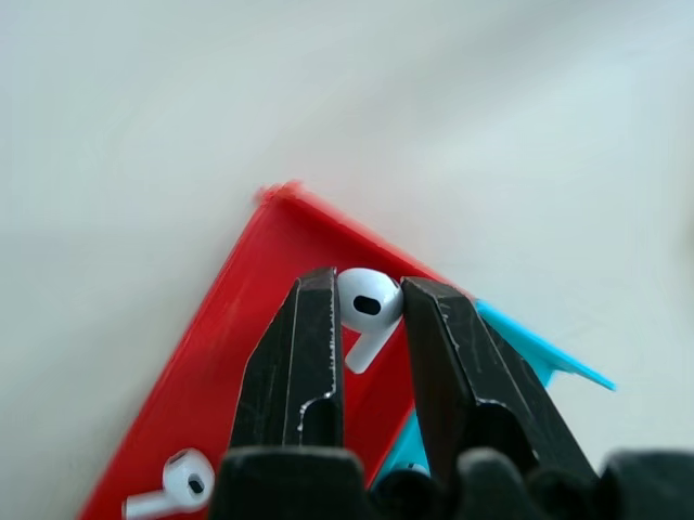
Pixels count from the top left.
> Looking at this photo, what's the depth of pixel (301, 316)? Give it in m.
0.073 metres
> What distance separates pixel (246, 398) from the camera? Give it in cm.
6.1 centimetres
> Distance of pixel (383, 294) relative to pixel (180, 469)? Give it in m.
0.095 metres
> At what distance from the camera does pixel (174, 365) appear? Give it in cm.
14.0 centimetres
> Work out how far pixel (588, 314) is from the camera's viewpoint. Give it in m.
0.173 metres
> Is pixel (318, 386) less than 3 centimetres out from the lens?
No
